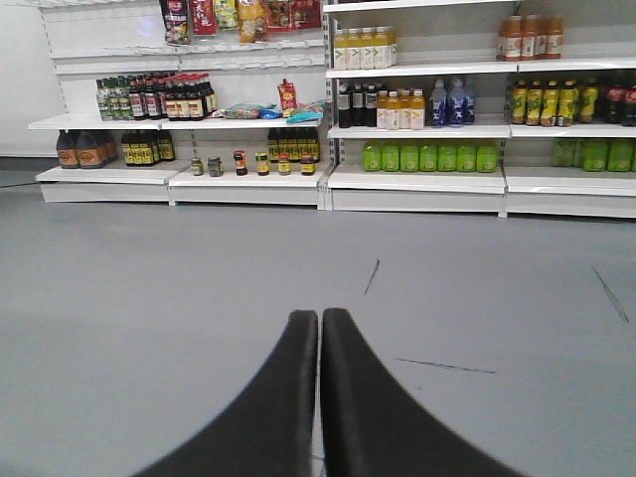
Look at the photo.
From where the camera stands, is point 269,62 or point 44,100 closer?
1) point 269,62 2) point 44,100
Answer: 1
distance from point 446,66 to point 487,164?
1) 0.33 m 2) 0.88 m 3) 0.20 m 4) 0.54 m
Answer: 4
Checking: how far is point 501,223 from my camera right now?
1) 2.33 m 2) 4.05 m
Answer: 1
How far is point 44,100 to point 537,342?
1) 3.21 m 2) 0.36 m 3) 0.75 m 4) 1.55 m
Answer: 1
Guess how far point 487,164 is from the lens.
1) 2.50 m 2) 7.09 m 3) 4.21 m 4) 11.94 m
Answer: 1
